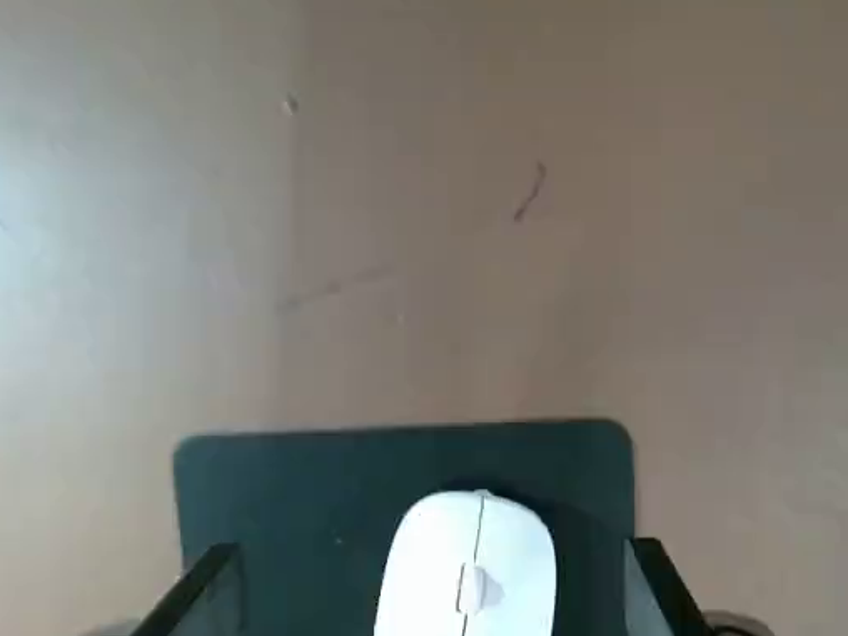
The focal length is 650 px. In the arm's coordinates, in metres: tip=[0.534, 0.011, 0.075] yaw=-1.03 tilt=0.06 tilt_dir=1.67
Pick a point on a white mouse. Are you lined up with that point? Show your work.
White mouse: pixel (468, 586)
Going straight down, the gripper lands at: (463, 457)
Gap right in the picture ≈ 0.003 m
Gap up in the picture ≈ -0.036 m
Picture right, in the arm's axes = (cos(yaw), sin(yaw)) = (cos(-1.03), sin(-1.03)) = (0.515, -0.857)
Picture up, in the arm's axes = (-sin(yaw), cos(yaw)) = (0.857, 0.515)
Move = gap right * picture right + gap up * picture up = 0.003 * (0.515, -0.857) + (-0.036) * (0.857, 0.515) = (-0.029, -0.021) m
New position = tip + move = (0.534, 0.011) + (-0.029, -0.021) = (0.505, -0.010) m
Distance to move = sqrt((-0.029)^2 + (-0.021)^2) = 0.036 m
Lined up (within 0.02 m)? 0.036 >= 0.02, so no
